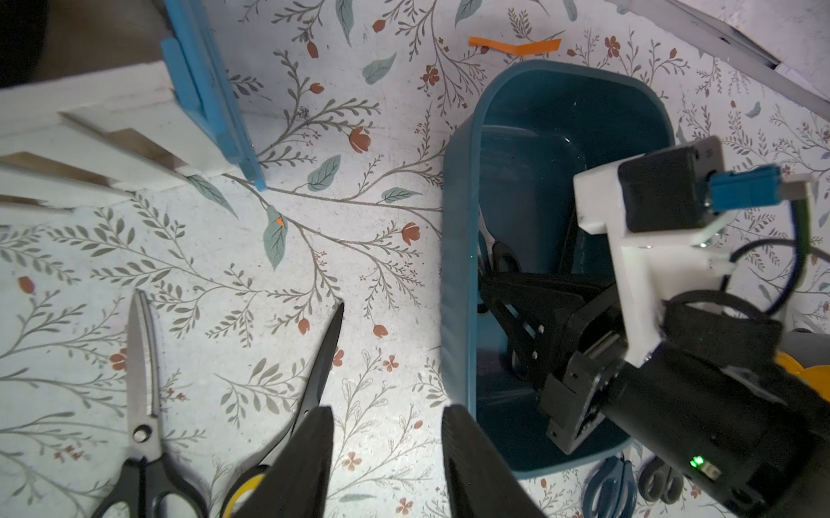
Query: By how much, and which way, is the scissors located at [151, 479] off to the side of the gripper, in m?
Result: Just about 0.153 m to the left.
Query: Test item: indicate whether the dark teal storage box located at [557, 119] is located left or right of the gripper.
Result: right
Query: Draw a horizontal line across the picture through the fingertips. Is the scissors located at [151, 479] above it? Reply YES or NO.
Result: NO.
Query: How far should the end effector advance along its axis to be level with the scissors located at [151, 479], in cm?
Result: 4.0 cm from the fingertips.
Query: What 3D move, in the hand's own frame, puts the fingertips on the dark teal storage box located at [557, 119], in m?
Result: The gripper should go 0.132 m to the right, 0.075 m up and 0.198 m forward.
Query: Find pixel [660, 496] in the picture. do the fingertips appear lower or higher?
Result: In the picture, the fingertips appear higher than pixel [660, 496].
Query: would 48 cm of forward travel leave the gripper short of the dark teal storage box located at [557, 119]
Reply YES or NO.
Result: NO
